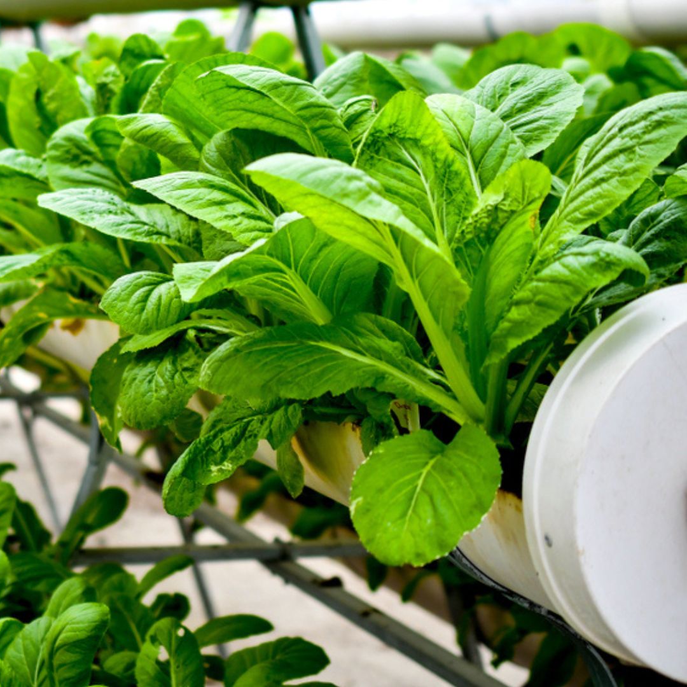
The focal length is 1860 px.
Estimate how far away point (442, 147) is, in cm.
89.2
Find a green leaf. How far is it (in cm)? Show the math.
Location: (326, 363)
Opposite edges: (206, 363), (436, 375)
Size in the image = sqrt((436 - 206)^2 + (375 - 363)^2) = 230 px
True size: about 11.0 cm
Depth = focal length * true size / size in the image = 1860 * 11.0 / 230 = 89.0 cm
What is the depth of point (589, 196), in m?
0.86
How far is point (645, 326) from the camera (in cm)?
81.2
